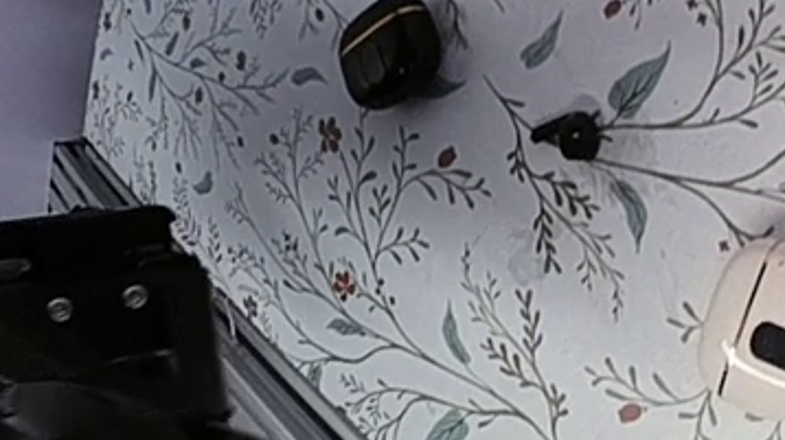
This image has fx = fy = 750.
will need to grip the glossy black oval charging case, how wide is it -> Around 0.048 m
Identify whichever of the glossy black oval charging case and the black earbud at (573, 132) lies farther from the camera. -> The glossy black oval charging case
Measure the black earbud at (573, 132) to the glossy black oval charging case at (389, 47), straight line. -> Around 0.094 m
